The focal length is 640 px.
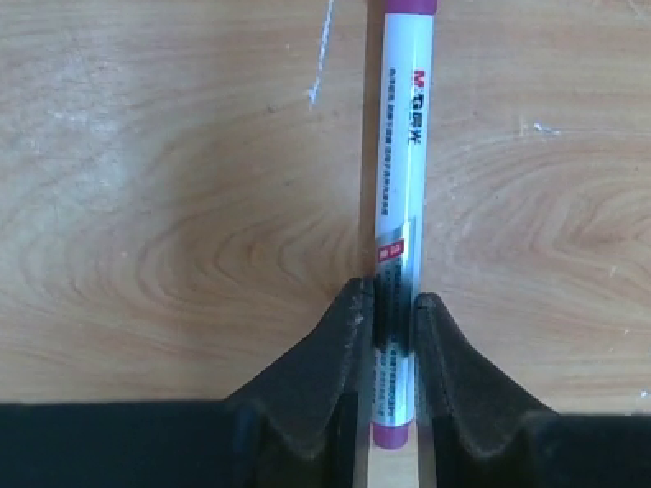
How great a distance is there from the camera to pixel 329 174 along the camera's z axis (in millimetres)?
142

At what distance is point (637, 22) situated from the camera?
14.2cm

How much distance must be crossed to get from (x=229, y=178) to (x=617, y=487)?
0.116m

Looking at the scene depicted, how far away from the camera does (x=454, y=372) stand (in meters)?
0.093

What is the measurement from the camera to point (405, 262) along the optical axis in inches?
5.57

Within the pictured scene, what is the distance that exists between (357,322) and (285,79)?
0.174ft

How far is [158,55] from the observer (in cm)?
12.9

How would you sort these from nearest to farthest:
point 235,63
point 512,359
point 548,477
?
1. point 548,477
2. point 235,63
3. point 512,359

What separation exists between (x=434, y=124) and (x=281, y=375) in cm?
7.3

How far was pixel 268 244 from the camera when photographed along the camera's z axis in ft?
0.475

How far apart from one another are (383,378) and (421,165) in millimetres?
49

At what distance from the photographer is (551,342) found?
16.6 centimetres

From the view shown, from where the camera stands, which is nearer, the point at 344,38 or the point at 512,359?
the point at 344,38

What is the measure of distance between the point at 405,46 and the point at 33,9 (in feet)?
0.230

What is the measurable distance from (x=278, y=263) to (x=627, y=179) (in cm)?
8.9

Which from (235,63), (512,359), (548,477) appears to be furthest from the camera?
(512,359)

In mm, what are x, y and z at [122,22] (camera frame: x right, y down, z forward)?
(-39, -43, 126)

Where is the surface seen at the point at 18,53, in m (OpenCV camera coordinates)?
(-0.057, -0.036, 0.125)

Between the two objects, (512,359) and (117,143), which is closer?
(117,143)

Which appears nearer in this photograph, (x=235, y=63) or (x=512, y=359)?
(x=235, y=63)

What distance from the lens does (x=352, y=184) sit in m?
0.143

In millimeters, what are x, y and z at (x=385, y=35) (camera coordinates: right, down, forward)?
(12, -43, 130)

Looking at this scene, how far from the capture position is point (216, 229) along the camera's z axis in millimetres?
142
